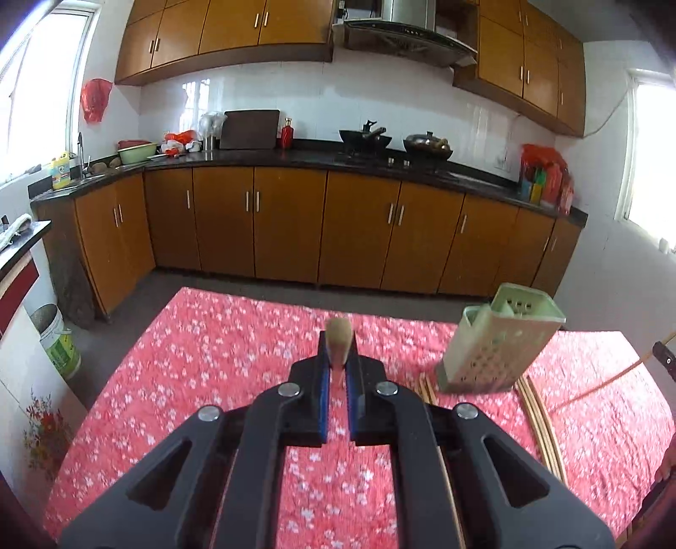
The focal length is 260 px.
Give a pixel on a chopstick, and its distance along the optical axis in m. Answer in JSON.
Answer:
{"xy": [338, 338], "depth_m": 0.100}

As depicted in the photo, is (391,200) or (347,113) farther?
(347,113)

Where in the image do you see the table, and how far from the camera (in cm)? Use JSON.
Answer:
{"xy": [211, 338], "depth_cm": 33.8}

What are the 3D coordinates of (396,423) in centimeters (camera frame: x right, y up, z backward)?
(1.7, -4.2, -6.4)

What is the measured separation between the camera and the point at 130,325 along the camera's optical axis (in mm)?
1045

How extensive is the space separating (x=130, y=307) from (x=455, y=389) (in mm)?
1614

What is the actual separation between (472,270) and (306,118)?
151.5 cm

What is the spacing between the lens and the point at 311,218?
1.349 meters

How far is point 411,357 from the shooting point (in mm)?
355

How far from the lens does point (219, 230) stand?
138.0cm

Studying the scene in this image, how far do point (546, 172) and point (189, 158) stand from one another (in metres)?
2.500

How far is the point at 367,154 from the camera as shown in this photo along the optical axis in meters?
1.404

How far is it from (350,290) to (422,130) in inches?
49.20

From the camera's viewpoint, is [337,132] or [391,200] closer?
[391,200]

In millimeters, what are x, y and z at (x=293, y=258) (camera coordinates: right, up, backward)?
(-248, 99, -1477)

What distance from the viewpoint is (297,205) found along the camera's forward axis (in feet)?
4.301

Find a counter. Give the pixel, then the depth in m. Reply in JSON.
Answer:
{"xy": [304, 158], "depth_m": 1.308}

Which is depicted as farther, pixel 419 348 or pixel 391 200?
pixel 391 200

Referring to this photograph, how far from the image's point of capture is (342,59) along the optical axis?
133.0 cm

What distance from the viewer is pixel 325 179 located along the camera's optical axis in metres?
1.244
